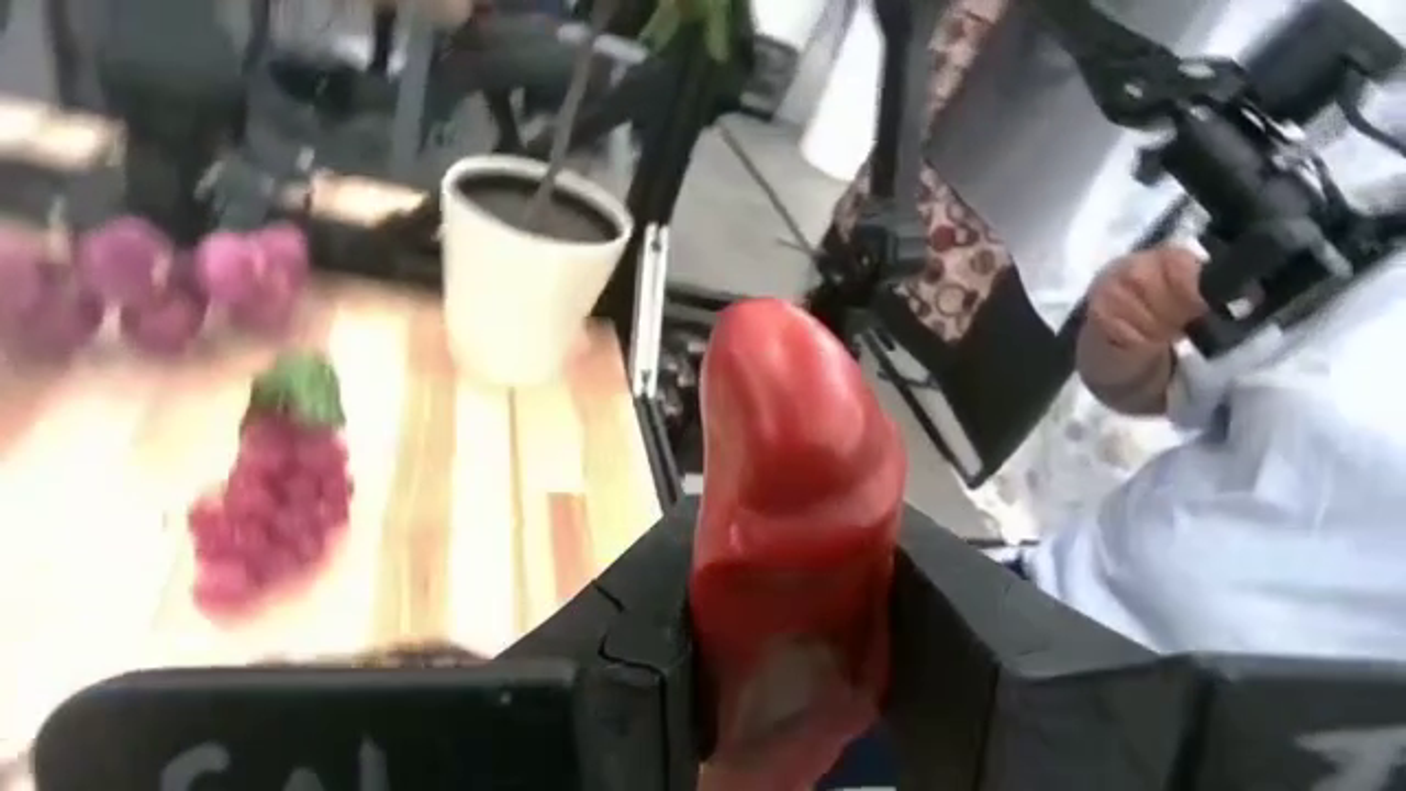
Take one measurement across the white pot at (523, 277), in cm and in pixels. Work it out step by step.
Physical size ≈ 11.8 cm
Opposite edges: (444, 271), (611, 271)
Size in the image = 611 − 444 = 167 px
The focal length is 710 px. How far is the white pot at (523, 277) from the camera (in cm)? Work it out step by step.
Distance from the camera = focal length × physical size / size in the image = 710 × 11.8 / 167 = 50.2 cm
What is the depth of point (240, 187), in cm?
58.3
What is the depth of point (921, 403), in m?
2.74
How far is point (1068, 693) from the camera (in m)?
0.05
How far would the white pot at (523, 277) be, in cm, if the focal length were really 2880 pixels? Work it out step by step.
Distance from the camera = focal length × physical size / size in the image = 2880 × 11.8 / 167 = 203.5 cm
